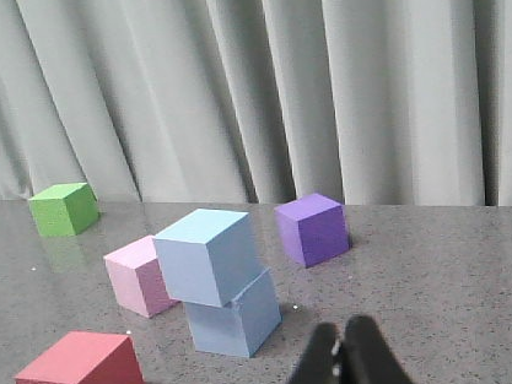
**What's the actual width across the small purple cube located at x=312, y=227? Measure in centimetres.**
7.8 centimetres, roughly.

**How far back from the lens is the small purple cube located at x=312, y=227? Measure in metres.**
That's 0.676 metres.

